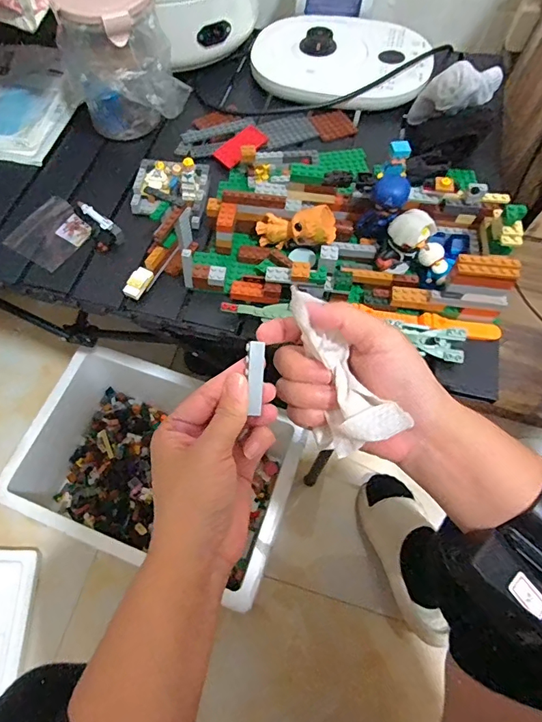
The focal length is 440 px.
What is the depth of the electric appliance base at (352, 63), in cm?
59.9
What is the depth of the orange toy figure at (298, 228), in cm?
44.4
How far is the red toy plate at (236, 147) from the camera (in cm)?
53.6
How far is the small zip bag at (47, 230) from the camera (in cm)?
49.5
